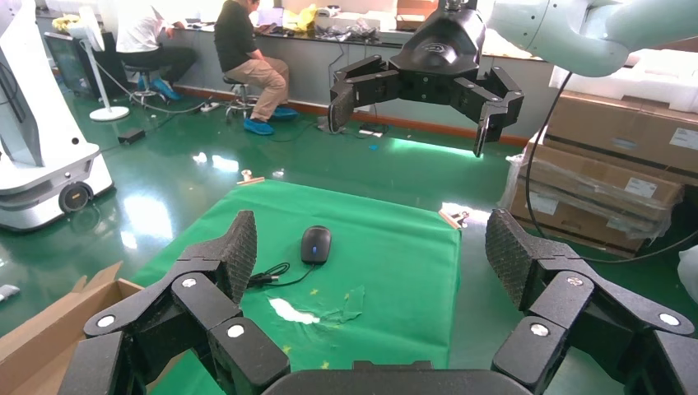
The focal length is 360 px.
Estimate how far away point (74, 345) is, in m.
0.556
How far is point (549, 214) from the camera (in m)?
1.942
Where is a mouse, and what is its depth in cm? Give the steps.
Location: (316, 244)
Opposite edges: (301, 243), (330, 247)
Apparent span = sqrt((330 - 301)**2 + (247 - 243)**2) = 29 px
True span ~ 5.9 cm
Depth = focal length * true span / apparent span = 360 * 5.9 / 29 = 73.2 cm
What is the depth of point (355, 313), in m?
0.626
